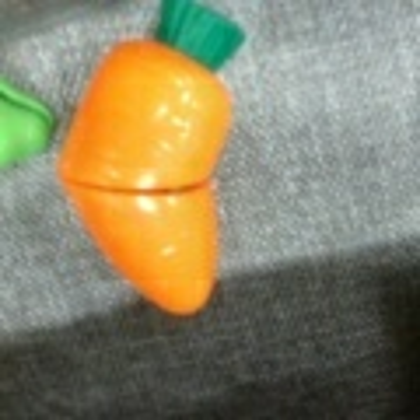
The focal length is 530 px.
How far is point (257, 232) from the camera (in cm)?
15.6
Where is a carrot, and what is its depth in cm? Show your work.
Location: (152, 124)
Opposite edges: (69, 143), (215, 161)
Apparent span = sqrt((215 - 69)^2 + (161 - 143)^2) = 147 px
Physical span ≈ 3.4 cm
Depth = focal length * physical span / apparent span = 530 * 3.4 / 147 = 12.3 cm
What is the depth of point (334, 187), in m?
0.152
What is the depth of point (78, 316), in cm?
16.0
